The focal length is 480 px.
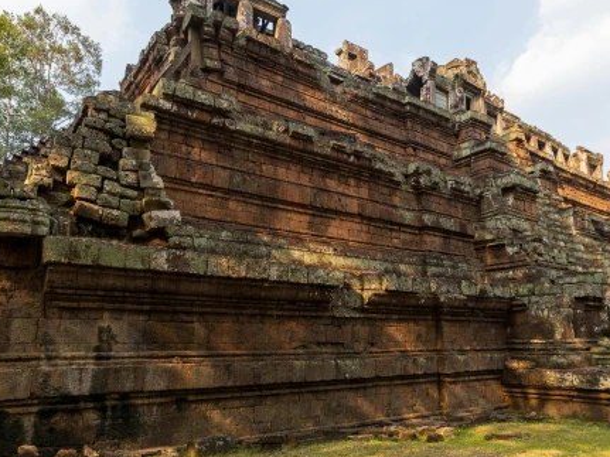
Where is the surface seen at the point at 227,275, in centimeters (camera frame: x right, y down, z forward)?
(-88, 54, 549)

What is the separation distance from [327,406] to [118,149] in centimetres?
424

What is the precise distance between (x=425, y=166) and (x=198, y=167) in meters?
4.69

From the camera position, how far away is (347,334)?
22.1 feet

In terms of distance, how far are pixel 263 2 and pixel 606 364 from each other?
11899mm

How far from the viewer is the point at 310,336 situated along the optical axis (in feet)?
20.9

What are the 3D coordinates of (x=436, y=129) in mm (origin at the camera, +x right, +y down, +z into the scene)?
(3382, -2526, 12559)

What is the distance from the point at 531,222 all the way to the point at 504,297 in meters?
2.93

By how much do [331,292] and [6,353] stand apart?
3660 mm

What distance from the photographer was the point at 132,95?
1246 cm

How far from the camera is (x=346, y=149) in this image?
856cm

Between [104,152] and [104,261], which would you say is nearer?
[104,261]

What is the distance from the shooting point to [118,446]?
4791 millimetres

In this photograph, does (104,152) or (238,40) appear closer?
(104,152)

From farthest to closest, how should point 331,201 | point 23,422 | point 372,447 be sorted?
point 331,201 → point 372,447 → point 23,422

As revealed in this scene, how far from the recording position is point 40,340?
4705mm

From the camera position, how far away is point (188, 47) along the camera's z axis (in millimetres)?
9134

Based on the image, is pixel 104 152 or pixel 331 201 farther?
pixel 331 201

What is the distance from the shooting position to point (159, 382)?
200 inches

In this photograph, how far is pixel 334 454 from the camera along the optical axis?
5031 millimetres

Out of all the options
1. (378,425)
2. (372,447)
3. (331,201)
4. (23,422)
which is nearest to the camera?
(23,422)

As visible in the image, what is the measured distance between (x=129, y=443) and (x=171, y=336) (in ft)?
3.80

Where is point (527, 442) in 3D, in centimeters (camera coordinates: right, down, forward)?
(273, 263, 584)
